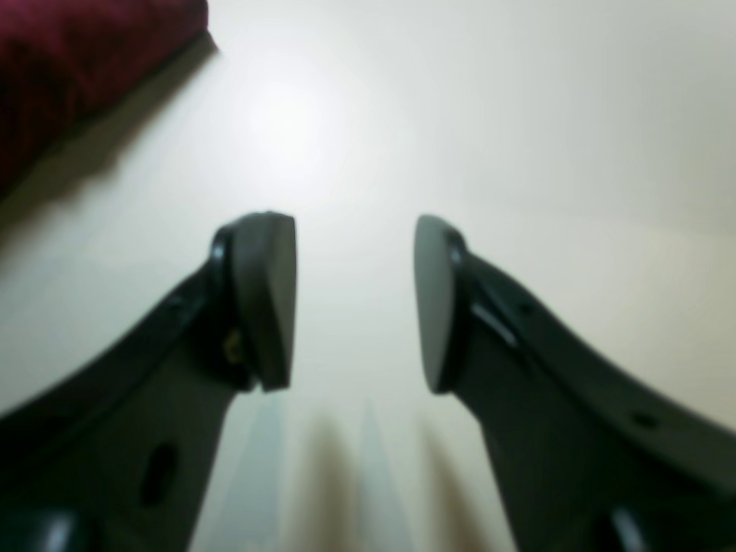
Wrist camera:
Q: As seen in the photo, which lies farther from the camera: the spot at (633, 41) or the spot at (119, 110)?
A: The spot at (633, 41)
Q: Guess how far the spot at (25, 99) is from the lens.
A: About 171 millimetres
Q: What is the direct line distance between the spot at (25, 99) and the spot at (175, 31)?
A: About 73 millimetres
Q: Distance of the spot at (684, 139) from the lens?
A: About 221 millimetres
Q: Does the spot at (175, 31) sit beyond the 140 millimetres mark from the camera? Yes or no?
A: Yes
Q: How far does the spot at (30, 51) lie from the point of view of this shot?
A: About 167 millimetres
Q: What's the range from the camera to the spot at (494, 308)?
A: About 78 millimetres
